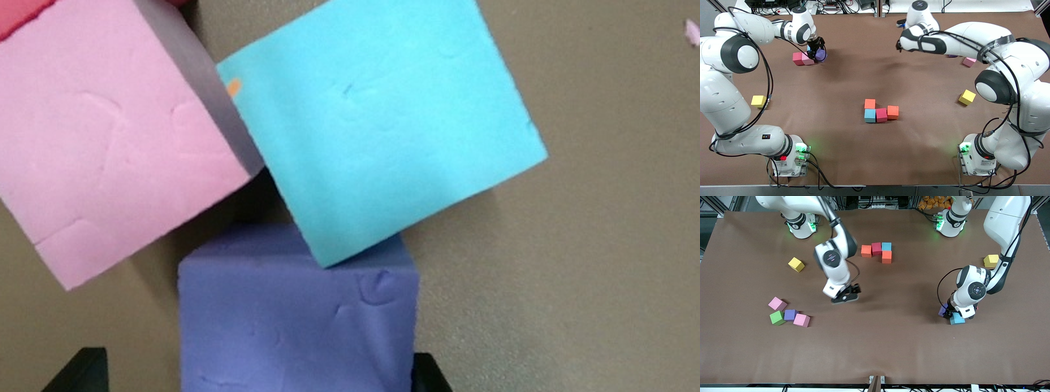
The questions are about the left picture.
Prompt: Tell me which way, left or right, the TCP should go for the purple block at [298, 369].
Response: right

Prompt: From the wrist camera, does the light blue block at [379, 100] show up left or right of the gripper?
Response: right

